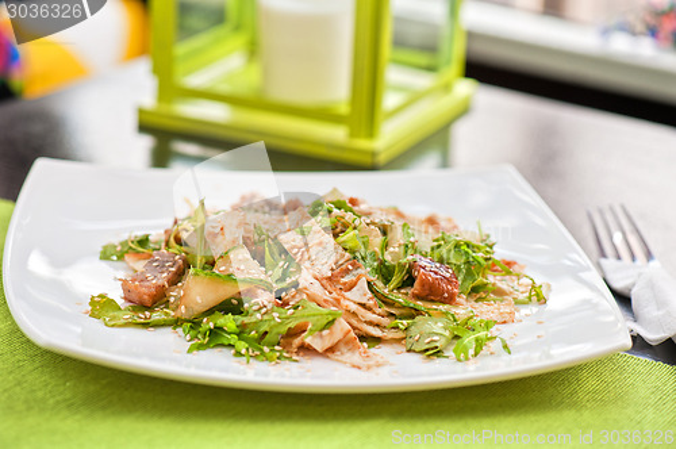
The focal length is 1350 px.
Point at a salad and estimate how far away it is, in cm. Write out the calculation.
Position in the image: (321, 283)
Endpoints: (102, 258), (548, 291)
Size in the image = sqrt((548 - 102)**2 + (291 - 258)**2) = 447 px
Real size ~ 18.6 cm
Depth = focal length * real size / size in the image = 1350 * 18.6 / 447 = 56.2 cm
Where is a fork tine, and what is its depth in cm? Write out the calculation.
Position in the image: (638, 234)
Endpoints: (621, 204), (653, 260)
Size in the image = sqrt((653 - 621)**2 + (260 - 204)**2) = 64 px
Real size ~ 3.1 cm
Depth = focal length * real size / size in the image = 1350 * 3.1 / 64 = 65.4 cm
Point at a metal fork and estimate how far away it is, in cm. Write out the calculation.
Position in the image: (619, 235)
Endpoints: (587, 210), (655, 264)
Size in the image = sqrt((655 - 587)**2 + (264 - 210)**2) = 87 px
Real size ~ 4.4 cm
Depth = focal length * real size / size in the image = 1350 * 4.4 / 87 = 68.3 cm
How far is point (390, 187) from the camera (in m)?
0.692
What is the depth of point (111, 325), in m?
0.537
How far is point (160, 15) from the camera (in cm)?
77.7
